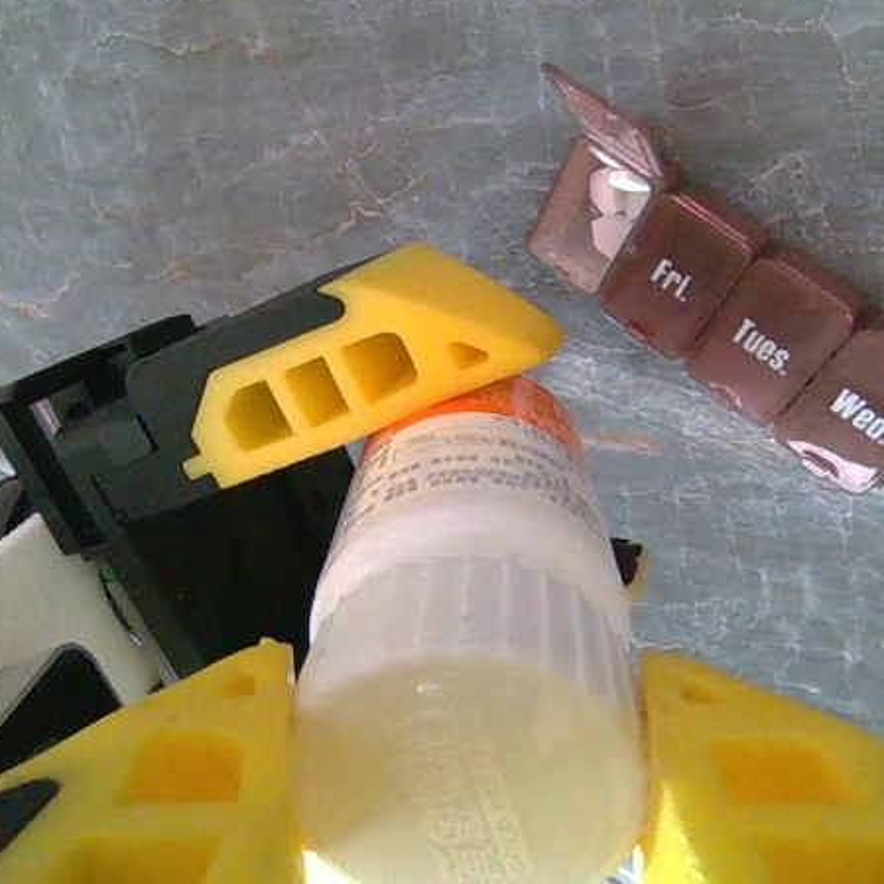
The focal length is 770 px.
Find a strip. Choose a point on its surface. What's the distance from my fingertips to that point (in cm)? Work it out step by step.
Where the fingertips would meet: at (485, 694), depth ≈ 9.3 cm
Strip: at (741, 314), depth ≈ 19.1 cm
Ahead = object depth − fingertip depth = 19.1 − 9.3 = 9.8 cm
Right of the fingertips ≈ 6.4 cm
Down from the fingertips ≈ -5.8 cm
Straight-line distance = √(ahead² + right² + down²) = √(9.8² + 6.4² + (-5.8)²) = 13.1 cm
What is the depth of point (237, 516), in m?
0.162
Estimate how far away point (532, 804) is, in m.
0.078
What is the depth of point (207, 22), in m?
0.283
